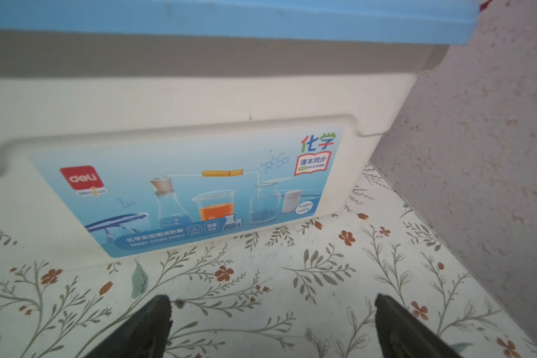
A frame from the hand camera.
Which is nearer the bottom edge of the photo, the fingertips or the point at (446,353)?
The point at (446,353) is nearer the bottom of the photo than the fingertips.
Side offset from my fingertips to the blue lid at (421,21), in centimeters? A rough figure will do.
Maybe 7 cm right.
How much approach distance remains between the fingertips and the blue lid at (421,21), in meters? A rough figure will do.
0.06 m in the pointing direction.
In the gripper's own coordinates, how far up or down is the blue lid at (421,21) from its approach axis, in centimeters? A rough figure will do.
Move the gripper 11 cm up.
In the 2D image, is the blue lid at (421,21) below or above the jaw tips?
The blue lid at (421,21) appears above the jaw tips in the 2D image.
